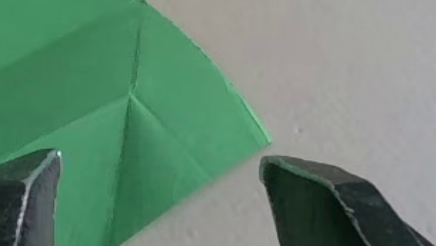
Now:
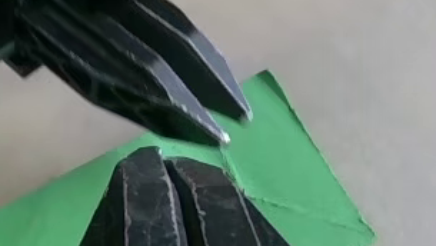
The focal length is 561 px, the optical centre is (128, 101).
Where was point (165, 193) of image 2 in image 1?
on the gripper
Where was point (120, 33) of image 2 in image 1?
out of view
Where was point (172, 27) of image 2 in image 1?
out of view
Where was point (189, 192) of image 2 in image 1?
on the gripper
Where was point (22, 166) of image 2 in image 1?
out of view
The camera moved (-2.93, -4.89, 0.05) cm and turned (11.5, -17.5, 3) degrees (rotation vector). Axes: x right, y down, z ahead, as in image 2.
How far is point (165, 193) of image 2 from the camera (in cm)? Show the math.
In image 1: it moves with the camera, so can't triangulate
Depth by eye: about 7.7 cm
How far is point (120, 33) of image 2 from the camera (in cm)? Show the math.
In image 1: out of view, so can't triangulate
Depth by eye: about 16.5 cm
